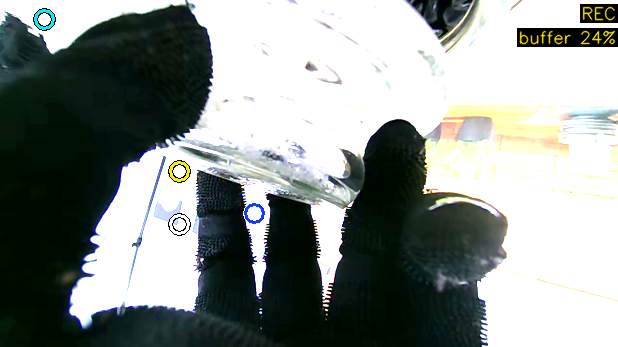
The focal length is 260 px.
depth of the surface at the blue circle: 72cm
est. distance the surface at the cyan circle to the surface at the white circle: 74cm
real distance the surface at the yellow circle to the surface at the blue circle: 59cm
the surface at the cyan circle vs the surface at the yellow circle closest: the surface at the cyan circle
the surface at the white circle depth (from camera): 103cm
